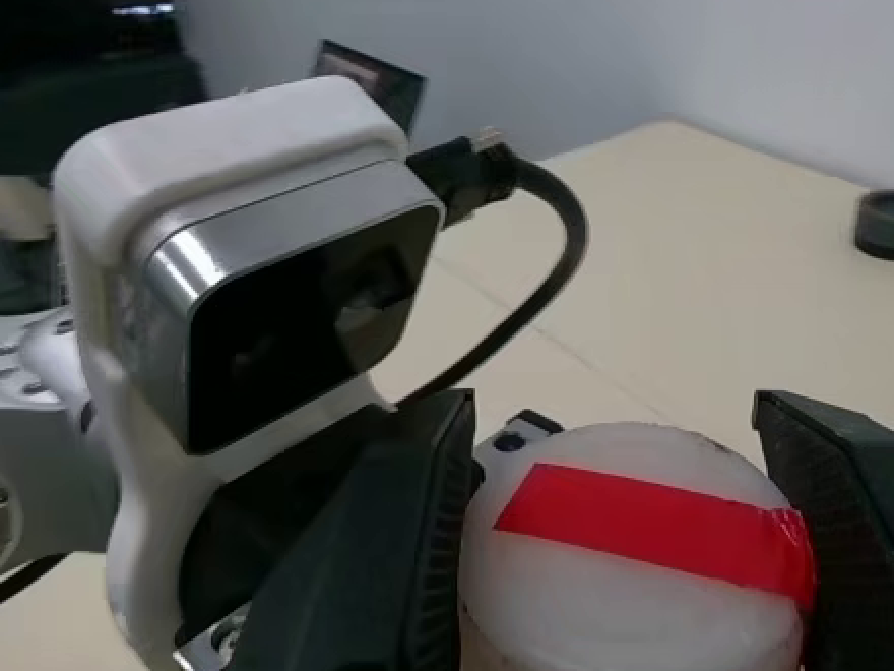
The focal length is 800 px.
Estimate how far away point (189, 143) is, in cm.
10.8
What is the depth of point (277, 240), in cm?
10.5
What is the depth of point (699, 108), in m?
0.874
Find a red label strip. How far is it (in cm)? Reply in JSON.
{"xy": [699, 533], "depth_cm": 8.2}
